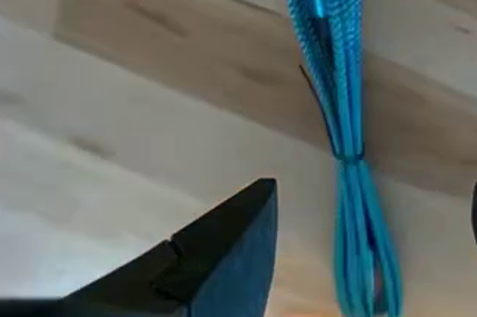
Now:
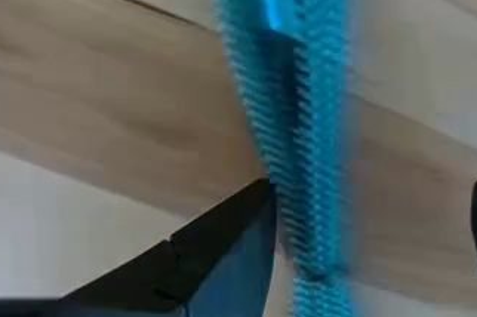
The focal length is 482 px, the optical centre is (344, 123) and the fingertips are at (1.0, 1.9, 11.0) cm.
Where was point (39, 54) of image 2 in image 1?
[194, 33]
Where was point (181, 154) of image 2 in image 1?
[272, 89]
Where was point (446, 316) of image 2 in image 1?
[437, 199]
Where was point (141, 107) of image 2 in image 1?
[250, 62]
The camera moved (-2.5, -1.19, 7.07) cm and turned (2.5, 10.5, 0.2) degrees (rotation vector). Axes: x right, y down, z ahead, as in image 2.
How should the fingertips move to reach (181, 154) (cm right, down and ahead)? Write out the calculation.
Same point in image 1: (272, 89)
Lens distortion: small
With the camera's turn undone = (272, 89) rotated by (-2.5, -10.5, -0.2) degrees = (178, 109)
Parallax in y = 109 - 154 = -45 px
Pixels from centre = 109 - 123 = -14 px
Depth = (focal length × move down - pixels from centre × move ahead) / parallax = (482 × (-1.19) - (-14) × 7.07) / (-45) = (-573.58 - (-98.98)) / (-45) = -474.6 / (-45) = 10.5 cm
Right of the camera = (x - centre x) × depth / focal length = (181 - 344) × 10.5 / 482 = -3.6 cm
Down from the camera = (y - centre y) × depth / focal length = (154 - 123) × 10.5 / 482 = 0.7 cm
Offset = (right, down, depth) - fingertips = (-3.6, 0.7, 10.5) - (1.0, 1.9, 11.0) = (-4.6, -1.2, -0.5) cm
Between the fingers? maybe
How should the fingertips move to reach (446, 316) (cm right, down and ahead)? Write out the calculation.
Same point in image 1: (437, 199)
Lens distortion: small
With the camera's turn undone = (437, 199) rotated by (-2.5, -10.5, -0.2) degrees = (348, 219)
Parallax in x = 348 - 446 = -98 px
Pixels from centre = 348 - 344 = 4 px
Depth = (focal length × move right - pixels from centre × move ahead) / parallax = (482 × (-2.5) - 4 × 7.07) / (-98) = (-1205 - 28.28) / (-98) = -1233.28 / (-98) = 12.6 cm
Right of the camera = (x - centre x) × depth / focal length = (446 - 344) × 12.6 / 482 = 2.7 cm
Down from the camera = (y - centre y) × depth / focal length = (316 - 123) × 12.6 / 482 = 5.0 cm
Offset = (right, down, depth) - fingertips = (2.7, 5.0, 12.6) - (1.0, 1.9, 11.0) = (1.7, 3.1, 1.6) cm
Between the fingers? no
